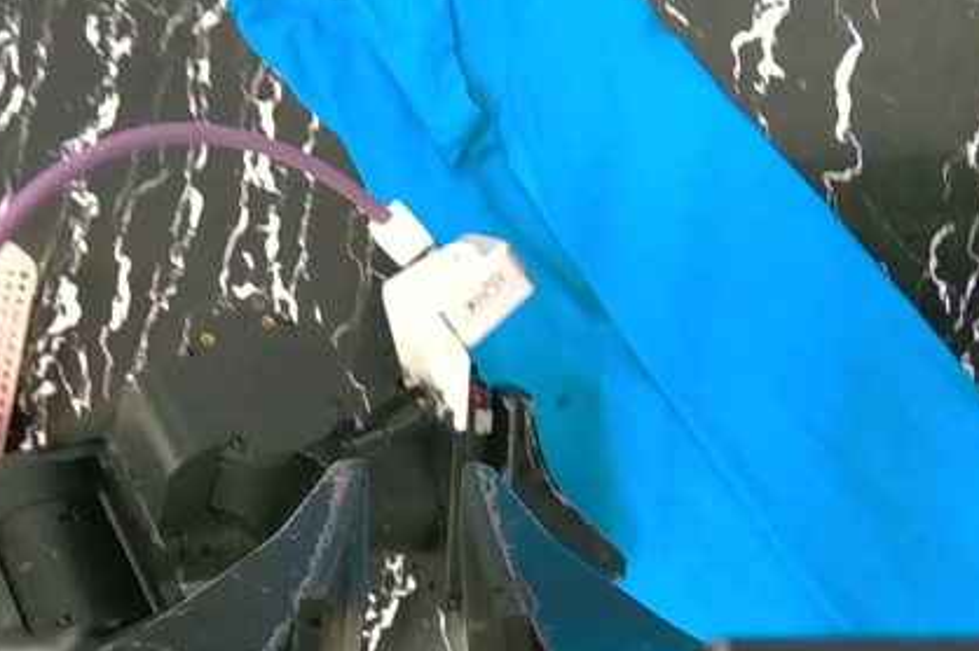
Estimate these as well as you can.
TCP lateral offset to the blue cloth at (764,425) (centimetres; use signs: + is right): +17
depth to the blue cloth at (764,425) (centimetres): 44
